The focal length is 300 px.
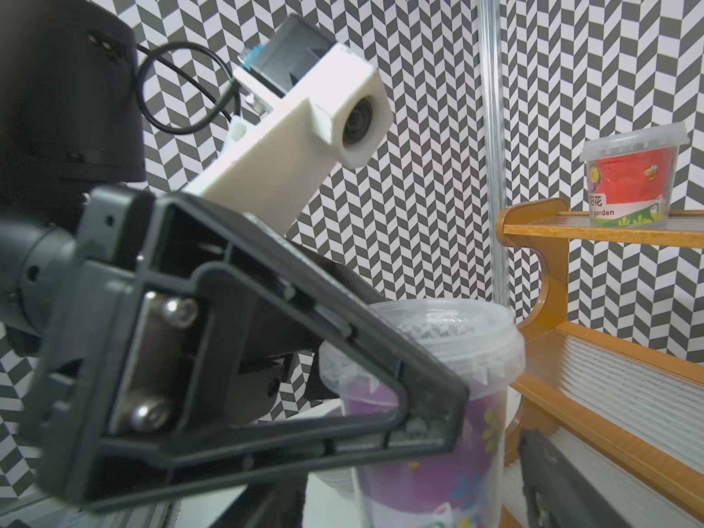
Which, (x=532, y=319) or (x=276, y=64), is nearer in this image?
(x=276, y=64)

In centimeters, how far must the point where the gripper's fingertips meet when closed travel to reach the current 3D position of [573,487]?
4.7

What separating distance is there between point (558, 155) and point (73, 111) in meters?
0.624

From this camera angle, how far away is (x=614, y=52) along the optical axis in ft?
1.287

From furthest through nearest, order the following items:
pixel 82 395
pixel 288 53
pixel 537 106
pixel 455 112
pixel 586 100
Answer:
pixel 455 112, pixel 537 106, pixel 586 100, pixel 288 53, pixel 82 395

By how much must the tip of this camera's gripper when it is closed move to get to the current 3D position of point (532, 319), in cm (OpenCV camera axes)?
(21.2, 1.1, 25.4)

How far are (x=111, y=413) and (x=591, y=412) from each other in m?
0.283

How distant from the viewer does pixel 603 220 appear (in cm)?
21.4

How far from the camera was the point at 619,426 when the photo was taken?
0.196 meters

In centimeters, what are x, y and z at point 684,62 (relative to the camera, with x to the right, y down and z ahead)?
(41.5, -23.7, 32.5)

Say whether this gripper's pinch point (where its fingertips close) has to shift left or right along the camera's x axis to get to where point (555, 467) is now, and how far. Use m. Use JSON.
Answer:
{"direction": "right", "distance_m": 0.033}

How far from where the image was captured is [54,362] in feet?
0.255

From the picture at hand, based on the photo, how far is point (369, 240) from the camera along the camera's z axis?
0.619 metres

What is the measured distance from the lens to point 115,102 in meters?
0.136

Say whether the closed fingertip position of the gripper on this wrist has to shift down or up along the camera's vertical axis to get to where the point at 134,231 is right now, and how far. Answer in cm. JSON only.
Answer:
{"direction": "up", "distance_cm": 6.1}

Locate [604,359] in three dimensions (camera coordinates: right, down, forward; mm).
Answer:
(254, 89, 266)

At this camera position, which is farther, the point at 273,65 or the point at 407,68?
the point at 407,68

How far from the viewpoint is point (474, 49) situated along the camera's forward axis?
60.0 cm

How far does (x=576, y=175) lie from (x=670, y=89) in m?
0.153

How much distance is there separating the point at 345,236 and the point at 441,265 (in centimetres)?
24.1

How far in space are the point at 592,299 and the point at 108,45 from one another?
66.1cm

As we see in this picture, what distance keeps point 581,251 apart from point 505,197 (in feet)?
0.659

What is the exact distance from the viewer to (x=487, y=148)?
2.101 feet

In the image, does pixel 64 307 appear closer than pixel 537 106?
Yes

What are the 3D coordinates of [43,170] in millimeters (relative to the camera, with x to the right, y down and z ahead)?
(-107, -31, 120)

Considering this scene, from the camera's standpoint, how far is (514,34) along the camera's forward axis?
0.545 metres

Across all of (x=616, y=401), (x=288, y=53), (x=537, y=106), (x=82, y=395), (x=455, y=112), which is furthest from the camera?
(x=455, y=112)
